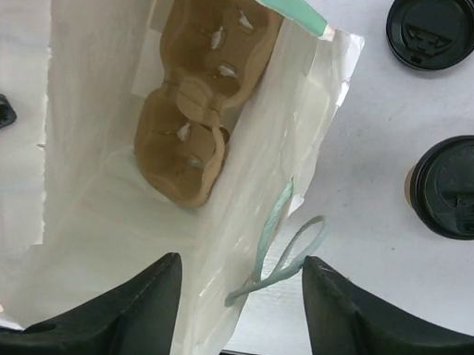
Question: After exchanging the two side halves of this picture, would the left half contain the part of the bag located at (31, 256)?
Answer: No

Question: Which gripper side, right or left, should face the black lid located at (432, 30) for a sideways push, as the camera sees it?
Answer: Right

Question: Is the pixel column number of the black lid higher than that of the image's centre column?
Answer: Yes

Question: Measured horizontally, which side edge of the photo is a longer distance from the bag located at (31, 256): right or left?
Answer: Right

